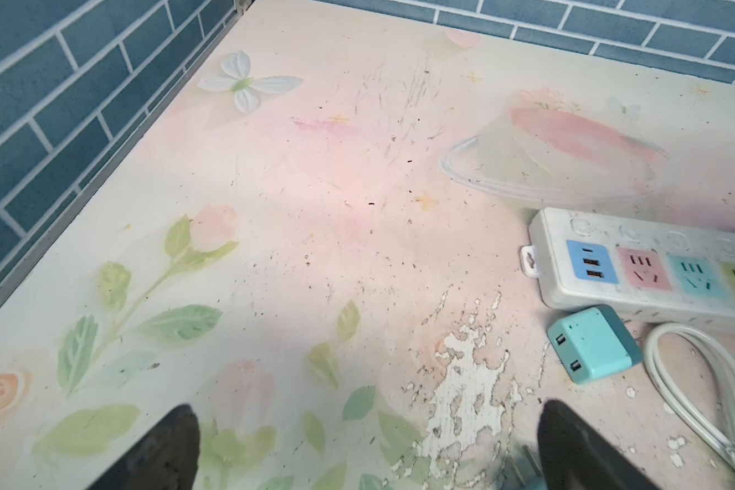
<question>Does the end effector have to travel left to line up with the blue power block at pixel (595, 346)? Write 1 for yes and 0 for no.</question>
<answer>0</answer>
<question>State the distance between the gripper fingertips and the long power strip at pixel (709, 279). (in centimeters)</question>
<answer>33.8</answer>
<question>At what distance from the camera does the blue power block at pixel (595, 346) appear, in centimeters?</question>
<answer>26.0</answer>
